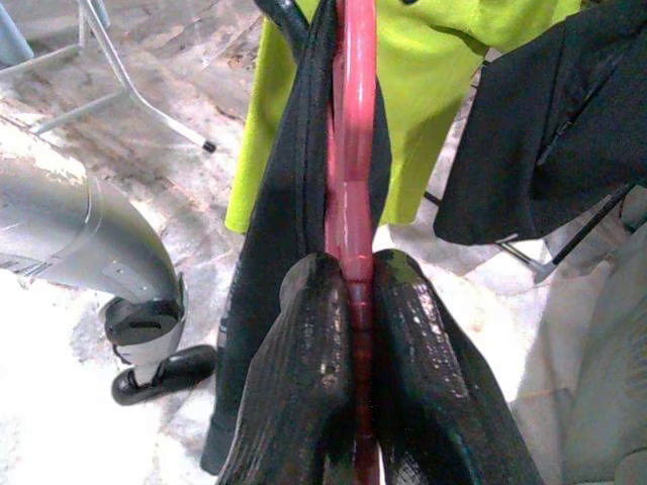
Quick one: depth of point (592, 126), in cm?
38.7cm.
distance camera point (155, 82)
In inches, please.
47.7in.
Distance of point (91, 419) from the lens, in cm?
69.5cm.
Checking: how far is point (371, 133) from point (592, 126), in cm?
40.0cm.
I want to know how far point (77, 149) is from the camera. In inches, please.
40.3in.
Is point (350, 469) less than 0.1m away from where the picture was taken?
Yes.
